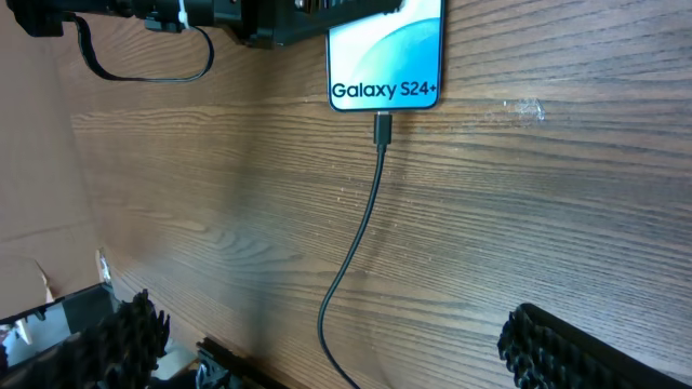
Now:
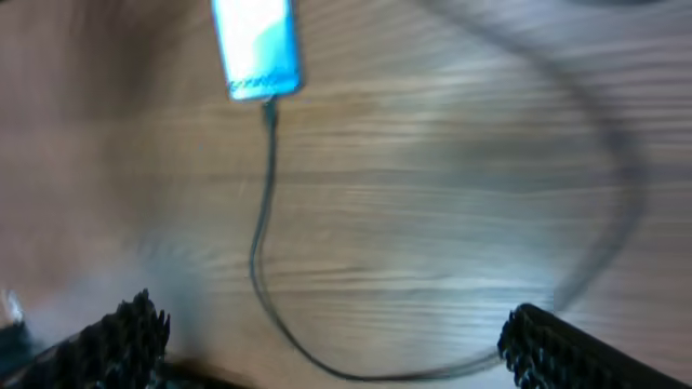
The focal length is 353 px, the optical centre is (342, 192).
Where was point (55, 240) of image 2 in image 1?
[146, 215]
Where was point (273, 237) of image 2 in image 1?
[366, 251]
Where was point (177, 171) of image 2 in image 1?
[273, 166]
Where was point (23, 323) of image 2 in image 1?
[110, 283]
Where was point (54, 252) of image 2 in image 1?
[143, 226]
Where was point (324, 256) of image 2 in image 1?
[425, 283]
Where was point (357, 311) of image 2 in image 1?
[454, 352]
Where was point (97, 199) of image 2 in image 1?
[189, 182]
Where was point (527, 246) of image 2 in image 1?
out of view
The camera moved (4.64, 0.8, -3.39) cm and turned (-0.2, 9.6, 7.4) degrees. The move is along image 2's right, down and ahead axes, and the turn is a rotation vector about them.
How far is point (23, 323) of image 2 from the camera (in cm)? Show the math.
Match in image 1: (110, 283)
Lens distortion: small
With the camera's turn undone = (110, 283) rotated by (0.2, -9.6, -7.4) degrees = (31, 331)
Disparity in x = 31 - 23 = 8 px, too small to triangulate
Estimated depth: about 74.8 cm
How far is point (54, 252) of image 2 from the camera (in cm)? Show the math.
Match in image 1: (143, 226)
Lens distortion: small
With the camera's turn undone = (143, 226) rotated by (0.2, -9.6, -7.4) degrees = (63, 261)
Disparity in x = 63 - 54 = 9 px, too small to triangulate
Estimated depth: about 58.7 cm
